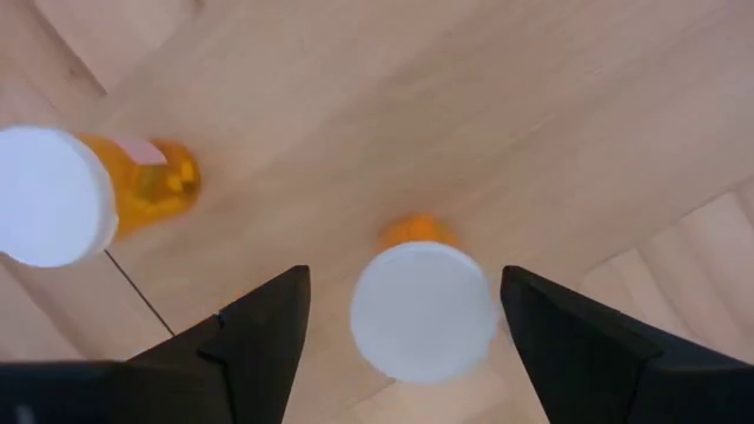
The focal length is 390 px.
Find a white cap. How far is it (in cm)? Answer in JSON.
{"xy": [59, 217], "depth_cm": 12.0}
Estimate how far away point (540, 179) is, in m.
0.17
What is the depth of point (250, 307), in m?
0.08
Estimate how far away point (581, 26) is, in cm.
15.6
